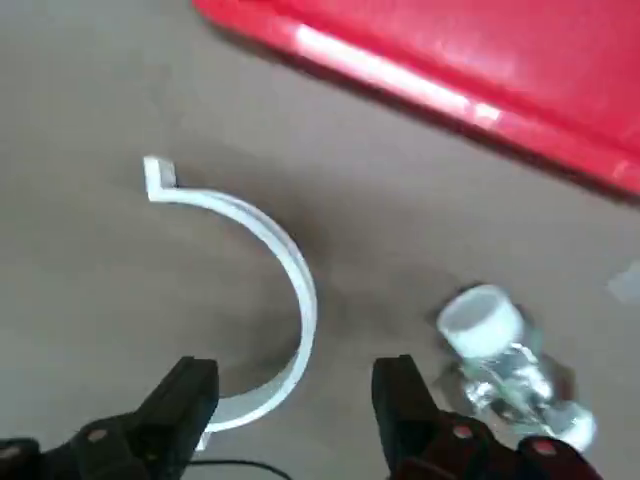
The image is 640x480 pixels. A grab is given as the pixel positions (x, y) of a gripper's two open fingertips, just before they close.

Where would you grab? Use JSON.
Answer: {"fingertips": [[447, 399], [550, 339]]}

